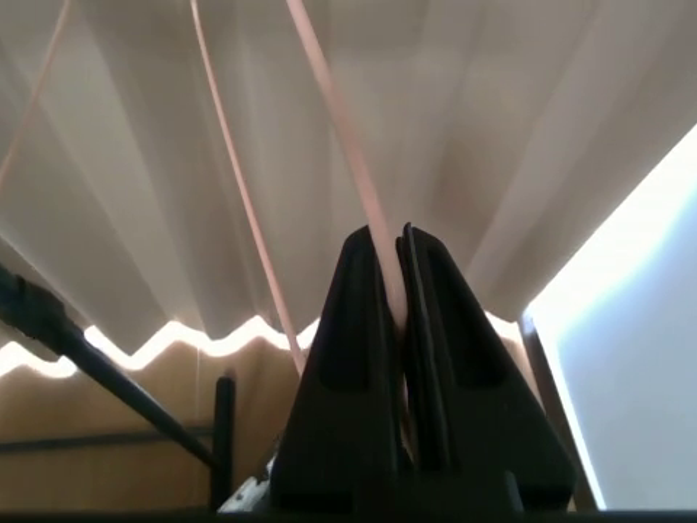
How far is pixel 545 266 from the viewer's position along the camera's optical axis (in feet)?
3.277

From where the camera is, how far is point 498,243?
98.5cm

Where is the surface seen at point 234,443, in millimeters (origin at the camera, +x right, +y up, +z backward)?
(-242, -389, -1008)

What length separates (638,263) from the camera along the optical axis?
30.53 inches

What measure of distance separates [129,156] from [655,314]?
825 millimetres

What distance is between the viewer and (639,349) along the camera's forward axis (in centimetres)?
79.3

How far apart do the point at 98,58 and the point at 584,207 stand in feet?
2.528

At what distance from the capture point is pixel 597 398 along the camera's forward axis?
918 mm

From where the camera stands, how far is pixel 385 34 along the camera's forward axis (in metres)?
0.537

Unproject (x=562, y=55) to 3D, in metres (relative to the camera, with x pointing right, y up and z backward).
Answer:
(0.289, 0.277, -0.626)

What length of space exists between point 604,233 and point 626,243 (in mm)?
54

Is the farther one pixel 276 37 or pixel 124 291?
pixel 124 291

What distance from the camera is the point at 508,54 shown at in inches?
23.76

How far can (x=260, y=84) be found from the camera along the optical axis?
565 mm

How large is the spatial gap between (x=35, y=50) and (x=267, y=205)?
375 mm

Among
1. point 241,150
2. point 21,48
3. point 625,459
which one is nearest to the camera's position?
point 21,48

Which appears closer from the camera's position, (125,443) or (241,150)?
(241,150)

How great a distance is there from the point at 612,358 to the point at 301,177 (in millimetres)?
657

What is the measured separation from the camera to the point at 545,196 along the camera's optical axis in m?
0.850

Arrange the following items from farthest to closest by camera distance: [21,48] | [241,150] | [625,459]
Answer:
[625,459] > [241,150] > [21,48]

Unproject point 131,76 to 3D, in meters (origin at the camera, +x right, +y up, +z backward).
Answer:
(-0.234, 0.200, -0.512)

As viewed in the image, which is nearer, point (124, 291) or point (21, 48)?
point (21, 48)

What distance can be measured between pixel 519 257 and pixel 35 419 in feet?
3.549
